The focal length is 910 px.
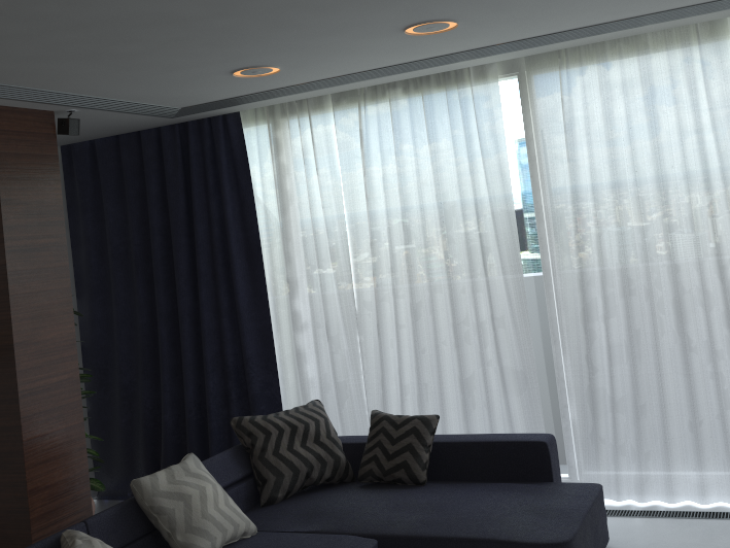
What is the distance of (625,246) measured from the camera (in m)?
5.02

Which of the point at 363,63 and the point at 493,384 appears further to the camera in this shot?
the point at 493,384

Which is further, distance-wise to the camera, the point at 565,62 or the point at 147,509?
the point at 565,62

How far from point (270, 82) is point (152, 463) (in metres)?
2.96

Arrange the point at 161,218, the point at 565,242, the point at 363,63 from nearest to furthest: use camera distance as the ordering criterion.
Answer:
the point at 363,63 < the point at 565,242 < the point at 161,218

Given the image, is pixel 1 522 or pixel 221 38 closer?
pixel 221 38

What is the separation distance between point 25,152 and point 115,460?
263 cm

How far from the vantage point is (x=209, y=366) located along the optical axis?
620cm

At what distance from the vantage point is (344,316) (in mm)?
5863

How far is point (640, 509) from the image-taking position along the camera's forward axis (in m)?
5.08

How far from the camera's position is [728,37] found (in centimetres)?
475

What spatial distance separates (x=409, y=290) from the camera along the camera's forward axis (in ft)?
18.5

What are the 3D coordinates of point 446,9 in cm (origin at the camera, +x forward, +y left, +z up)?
(379, -35, 112)

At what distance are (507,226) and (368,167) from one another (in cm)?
94

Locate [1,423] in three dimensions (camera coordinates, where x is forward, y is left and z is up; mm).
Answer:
(4849, 1902, -778)

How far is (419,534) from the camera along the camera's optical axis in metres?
4.16

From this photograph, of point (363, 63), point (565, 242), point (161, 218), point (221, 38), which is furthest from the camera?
point (161, 218)

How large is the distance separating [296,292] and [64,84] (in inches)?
84.3

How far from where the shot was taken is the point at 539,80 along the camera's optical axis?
17.0 ft

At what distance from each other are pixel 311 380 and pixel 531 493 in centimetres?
194

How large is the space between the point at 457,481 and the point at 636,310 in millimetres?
1350

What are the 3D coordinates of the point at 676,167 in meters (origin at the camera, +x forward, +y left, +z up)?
(4.94, -1.70, 0.58)

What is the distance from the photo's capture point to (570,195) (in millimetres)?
5132
